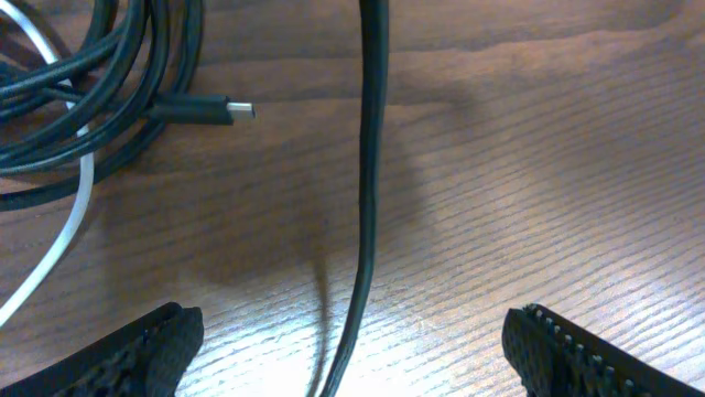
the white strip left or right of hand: left
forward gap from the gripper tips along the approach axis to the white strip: 0.7 inches
